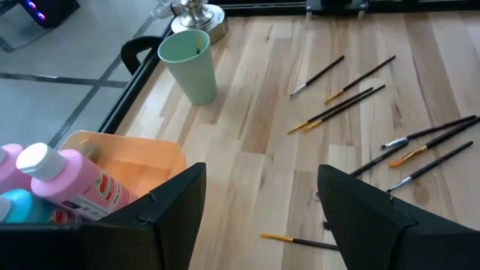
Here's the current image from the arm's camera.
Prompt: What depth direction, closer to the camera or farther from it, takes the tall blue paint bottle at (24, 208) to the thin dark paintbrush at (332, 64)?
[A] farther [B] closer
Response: A

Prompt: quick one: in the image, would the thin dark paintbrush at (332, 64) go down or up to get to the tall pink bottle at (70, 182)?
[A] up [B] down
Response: B

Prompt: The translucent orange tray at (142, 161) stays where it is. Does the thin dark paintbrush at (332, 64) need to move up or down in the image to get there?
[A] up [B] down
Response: B

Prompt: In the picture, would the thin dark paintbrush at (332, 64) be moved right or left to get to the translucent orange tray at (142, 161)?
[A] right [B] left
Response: B

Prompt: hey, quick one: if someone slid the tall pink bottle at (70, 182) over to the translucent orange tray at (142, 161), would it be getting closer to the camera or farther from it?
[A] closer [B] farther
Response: B

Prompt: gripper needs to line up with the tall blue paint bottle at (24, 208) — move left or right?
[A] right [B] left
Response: B

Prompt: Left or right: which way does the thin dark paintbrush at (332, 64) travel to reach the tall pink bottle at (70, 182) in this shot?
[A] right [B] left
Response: B

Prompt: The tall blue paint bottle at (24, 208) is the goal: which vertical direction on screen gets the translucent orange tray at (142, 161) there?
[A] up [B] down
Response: B

